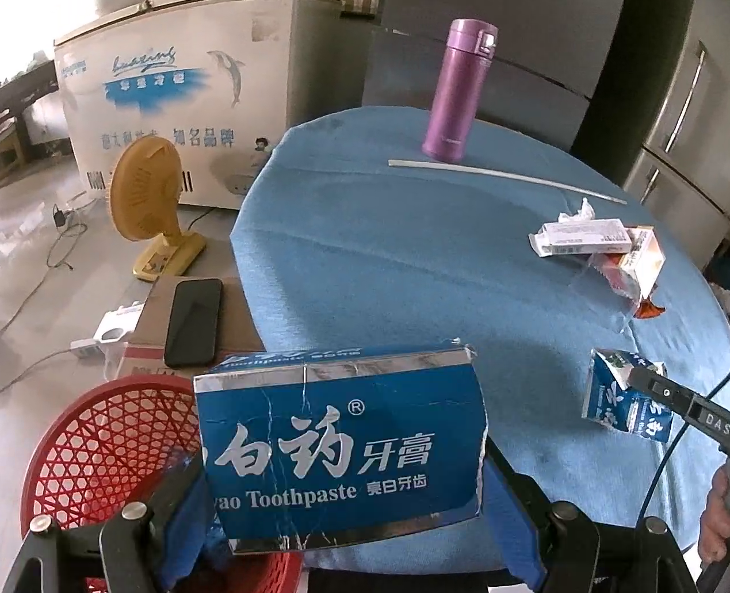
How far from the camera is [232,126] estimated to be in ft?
3.303

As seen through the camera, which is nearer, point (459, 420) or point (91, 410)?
point (459, 420)

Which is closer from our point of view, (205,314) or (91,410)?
(91,410)

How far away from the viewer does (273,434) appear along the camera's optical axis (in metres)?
0.086

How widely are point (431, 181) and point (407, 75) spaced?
55.4 centimetres

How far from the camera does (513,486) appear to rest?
75mm

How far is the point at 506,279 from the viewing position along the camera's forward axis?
0.319 metres

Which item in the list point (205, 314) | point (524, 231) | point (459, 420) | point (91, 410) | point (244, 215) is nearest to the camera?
point (459, 420)

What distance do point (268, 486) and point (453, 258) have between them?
0.913 ft

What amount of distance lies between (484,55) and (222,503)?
517mm

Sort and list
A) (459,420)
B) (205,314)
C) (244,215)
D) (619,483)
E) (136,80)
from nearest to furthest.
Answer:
(459,420) → (619,483) → (244,215) → (205,314) → (136,80)

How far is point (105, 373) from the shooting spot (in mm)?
779

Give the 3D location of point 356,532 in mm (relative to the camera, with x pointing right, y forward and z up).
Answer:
(-2, 83, -65)

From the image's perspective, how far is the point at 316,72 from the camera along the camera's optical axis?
3.458ft

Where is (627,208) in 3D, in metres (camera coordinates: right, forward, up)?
(0.580, 0.611, 0.218)

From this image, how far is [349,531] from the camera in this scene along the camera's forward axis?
83 millimetres

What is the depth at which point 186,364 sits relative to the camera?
38.9cm

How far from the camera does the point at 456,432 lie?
3.65 inches

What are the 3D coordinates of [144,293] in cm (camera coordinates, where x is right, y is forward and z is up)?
(-71.3, 99.7, 3.1)

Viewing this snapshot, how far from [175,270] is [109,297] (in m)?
0.264

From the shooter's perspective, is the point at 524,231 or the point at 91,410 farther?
the point at 524,231

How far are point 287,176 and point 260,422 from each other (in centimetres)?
34.2

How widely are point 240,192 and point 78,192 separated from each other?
3.742 feet
